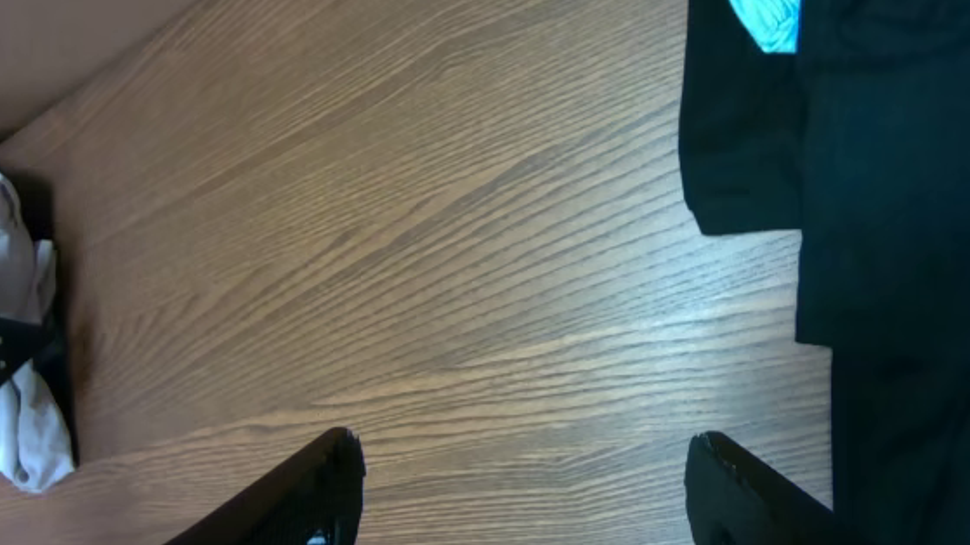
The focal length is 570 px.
> Robot, how far are your fingertips from the black garment located at column 892, row 141? Report lengths in inches. A rough figure will do.
Approximately 10 in.
